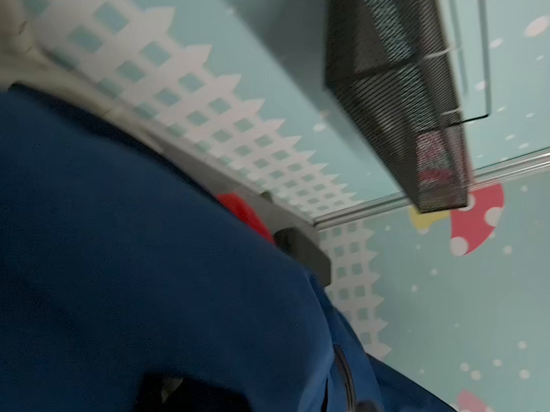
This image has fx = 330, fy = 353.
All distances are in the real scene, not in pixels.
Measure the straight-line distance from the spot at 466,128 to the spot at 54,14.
Roughly 26.5 in in a straight line.
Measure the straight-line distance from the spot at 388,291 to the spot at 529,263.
Roughly 13.0 in in a straight line.
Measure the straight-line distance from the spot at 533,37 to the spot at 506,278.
Roughly 19.2 in in a straight line.
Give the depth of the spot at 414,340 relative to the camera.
31.1 in or so.
